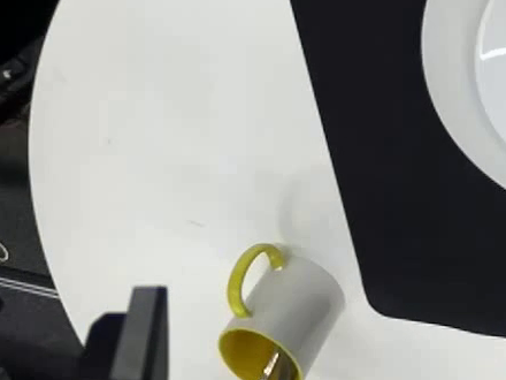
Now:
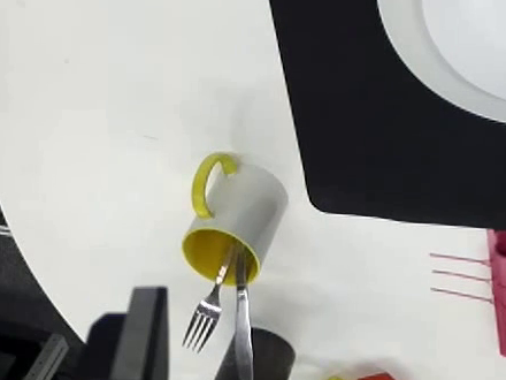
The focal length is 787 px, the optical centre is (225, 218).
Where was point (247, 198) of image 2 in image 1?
[294, 296]
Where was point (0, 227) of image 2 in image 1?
hidden
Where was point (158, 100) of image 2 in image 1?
[201, 184]
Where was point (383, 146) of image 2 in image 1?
[447, 245]
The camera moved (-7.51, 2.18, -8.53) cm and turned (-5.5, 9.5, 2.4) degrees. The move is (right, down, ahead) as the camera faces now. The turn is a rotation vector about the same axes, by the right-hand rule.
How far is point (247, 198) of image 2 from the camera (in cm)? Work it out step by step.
In image 1: (294, 296)
Lens distortion: small
Corrected for the turn = (294, 296) rotated by (5.5, -9.5, -2.4) degrees = (165, 220)
Shift in x = 165 − 247 = -82 px
Pixels from centre = 165 − 225 = -60 px
Depth = (focal length × move right − pixels from centre × move ahead) / shift = (787 × (-7.51) − (-60) × (-8.53)) / (-82) = (-5910.37 − 511.8) / (-82) = -6422.17 / (-82) = 78.3 cm
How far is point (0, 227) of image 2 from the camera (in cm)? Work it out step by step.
In image 1: hidden, so can't triangulate
Estimated depth ≈ 233.5 cm
